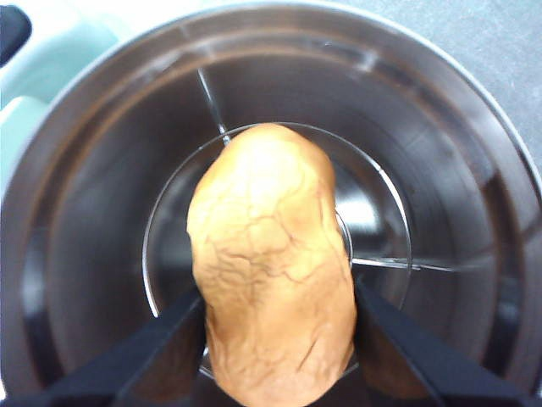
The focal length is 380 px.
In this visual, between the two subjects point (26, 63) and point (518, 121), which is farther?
point (518, 121)

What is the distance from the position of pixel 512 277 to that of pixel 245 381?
3.21 inches

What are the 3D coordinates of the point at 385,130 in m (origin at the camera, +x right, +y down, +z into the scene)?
(0.039, -0.026, 0.138)

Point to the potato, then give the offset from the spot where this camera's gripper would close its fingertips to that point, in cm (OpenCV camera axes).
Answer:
[271, 255], offset (-0.3, -1.6, -2.3)

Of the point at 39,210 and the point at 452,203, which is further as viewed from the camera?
the point at 452,203

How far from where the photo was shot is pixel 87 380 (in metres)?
0.071

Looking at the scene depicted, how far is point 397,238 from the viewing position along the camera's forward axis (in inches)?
7.37

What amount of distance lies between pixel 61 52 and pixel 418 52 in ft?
0.398

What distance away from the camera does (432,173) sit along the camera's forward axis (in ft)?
0.434

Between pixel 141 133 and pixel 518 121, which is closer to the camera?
pixel 141 133

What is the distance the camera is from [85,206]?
0.121 meters

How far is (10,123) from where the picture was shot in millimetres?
144

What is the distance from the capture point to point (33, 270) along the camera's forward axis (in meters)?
0.107

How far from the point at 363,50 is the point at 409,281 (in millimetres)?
110

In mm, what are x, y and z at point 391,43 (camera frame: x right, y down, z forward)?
(33, -46, 112)

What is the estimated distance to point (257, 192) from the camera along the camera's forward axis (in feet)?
0.335

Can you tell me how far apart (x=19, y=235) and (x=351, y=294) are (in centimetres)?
9.0

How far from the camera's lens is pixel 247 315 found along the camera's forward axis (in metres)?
0.101
